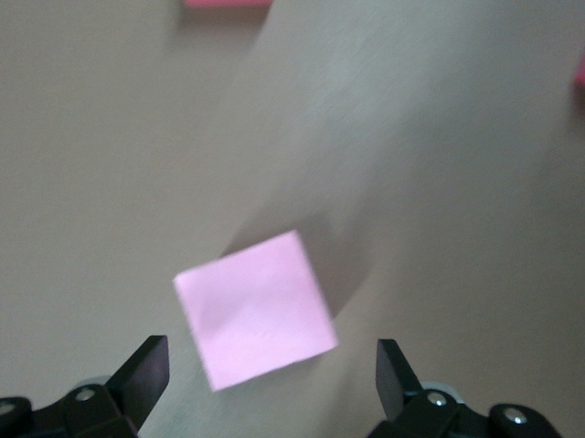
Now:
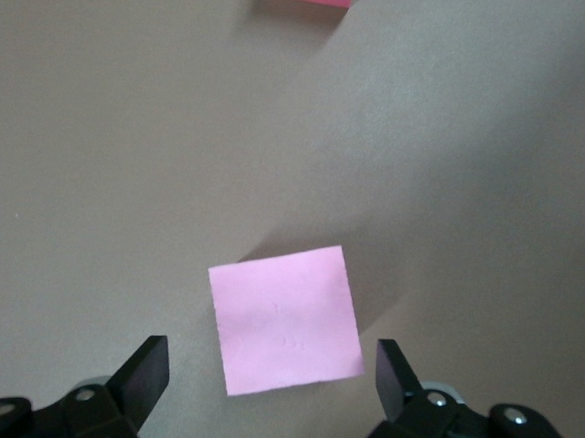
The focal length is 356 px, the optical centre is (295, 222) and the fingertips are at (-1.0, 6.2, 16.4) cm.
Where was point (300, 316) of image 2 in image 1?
[267, 305]
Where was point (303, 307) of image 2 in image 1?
[269, 296]
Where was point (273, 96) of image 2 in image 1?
[216, 100]
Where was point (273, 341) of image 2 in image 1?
[247, 333]
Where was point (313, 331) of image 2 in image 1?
[281, 317]
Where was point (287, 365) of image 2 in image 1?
[263, 352]
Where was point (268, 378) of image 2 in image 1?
[247, 367]
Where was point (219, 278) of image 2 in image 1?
[187, 283]
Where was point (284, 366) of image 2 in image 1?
[260, 354]
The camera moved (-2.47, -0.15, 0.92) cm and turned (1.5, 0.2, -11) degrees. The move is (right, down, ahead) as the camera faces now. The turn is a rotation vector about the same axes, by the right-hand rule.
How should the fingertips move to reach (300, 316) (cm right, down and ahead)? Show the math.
Match in image 1: (267, 305)
Lens distortion: small
Corrected for the turn = (267, 305) rotated by (-1.5, -0.2, 11) degrees = (249, 308)
Parallax in x = 249 - 300 = -51 px
Pixels from centre = 249 - 295 = -46 px
Depth = (focal length · move right - pixels from centre · move ahead) / parallax = (356 · (-2.47) - (-46) · 0.92) / (-51) = (-879.32 - (-42.32)) / (-51) = -837 / (-51) = 16.4 cm
Right of the camera = (x - centre x) · depth / focal length = (300 - 295) · 16.4 / 356 = 0.2 cm
Down from the camera = (y - centre y) · depth / focal length = (316 - 222) · 16.4 / 356 = 4.3 cm
From the fingertips = (right, down, depth) - fingertips = (0.2, 4.3, 16.4) - (-1.0, 6.2, 16.4) = (1.2, -1.9, 0.0) cm
Between the fingers? no
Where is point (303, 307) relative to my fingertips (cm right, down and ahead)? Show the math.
Match in image 1: (269, 296)
Lens distortion: small
Corrected for the turn = (269, 296) rotated by (-1.5, -0.2, 11) degrees = (253, 299)
Parallax in x = 253 - 303 = -50 px
Pixels from centre = 253 - 295 = -42 px
Depth = (focal length · move right - pixels from centre · move ahead) / parallax = (356 · (-2.47) - (-42) · 0.92) / (-50) = (-879.32 - (-38.64)) / (-50) = -840.68 / (-50) = 16.8 cm
Right of the camera = (x - centre x) · depth / focal length = (303 - 295) · 16.8 / 356 = 0.4 cm
Down from the camera = (y - centre y) · depth / focal length = (307 - 222) · 16.8 / 356 = 4.0 cm
From the fingertips = (right, down, depth) - fingertips = (0.4, 4.0, 16.8) - (-1.0, 6.2, 16.4) = (1.4, -2.2, 0.4) cm
Between the fingers? no
